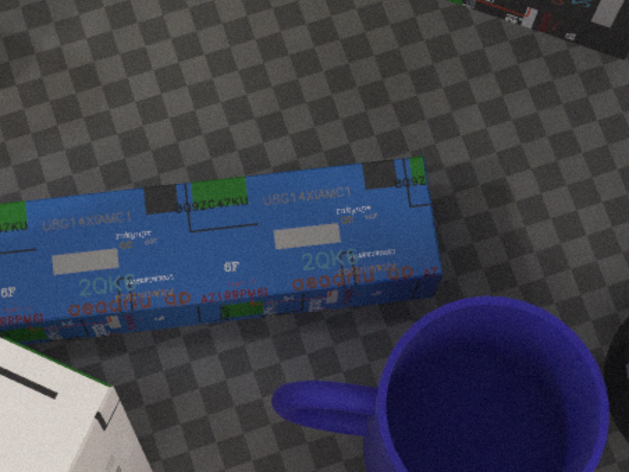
I need the actual distance from the mug located at [471, 421] to the box located at [187, 252], not the on-screen one. (Unit: centimeters) No need to be exact. Don't use digits.
=> Thirteen centimetres
distance the spot at [562, 18] and the spot at [29, 325]
(Unit: centimeters) No need to be exact. Don't use digits.
=> Twenty-five centimetres
The mug located at [471, 421] is how far from the camera in centimeters? No need to be exact. Don't use digits.
=> Sixty-two centimetres
Find the depth of the box located at [187, 252]. (Unit: centimeters) No need to be exact. Don't use digits.
=> Sixty-one centimetres
Kindly provide the distance between the spot at [386, 274] and the spot at [290, 181]. (Unit: centimeters) No need to be exact. Don't use digits.
=> Five centimetres
